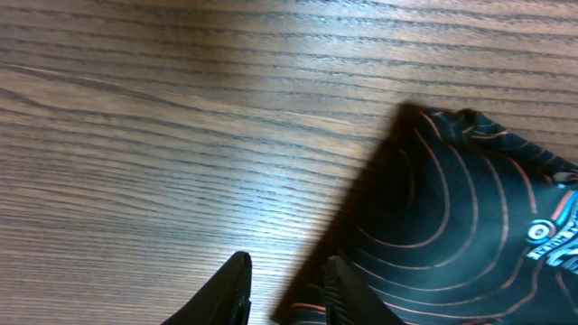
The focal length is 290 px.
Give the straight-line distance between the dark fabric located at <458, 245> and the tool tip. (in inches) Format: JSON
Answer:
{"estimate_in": 4.0}
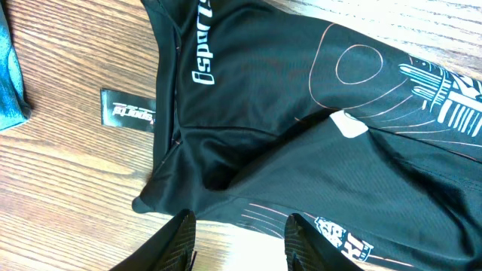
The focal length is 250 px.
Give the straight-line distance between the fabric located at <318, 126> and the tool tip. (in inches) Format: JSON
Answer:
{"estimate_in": 3.9}
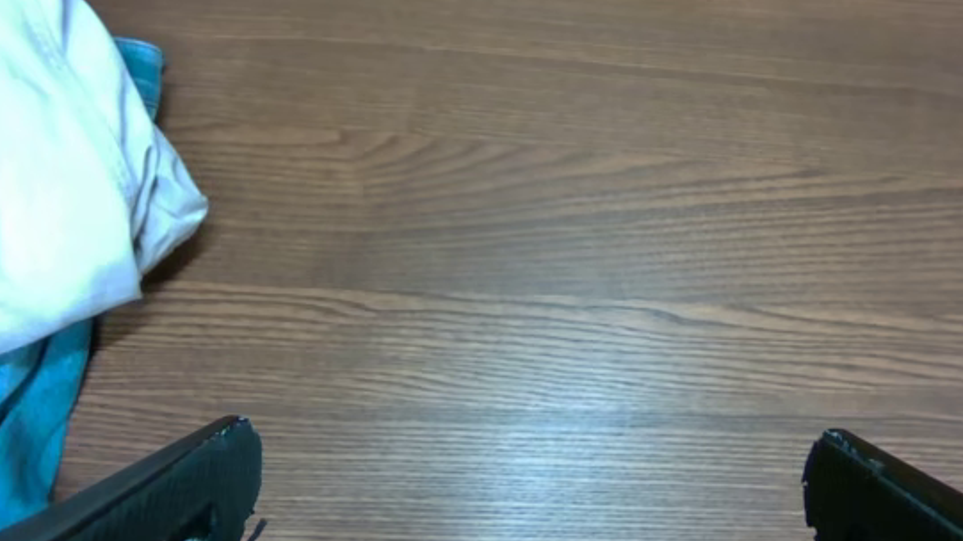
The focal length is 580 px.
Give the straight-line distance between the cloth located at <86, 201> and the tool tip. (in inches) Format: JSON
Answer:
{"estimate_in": 11.5}
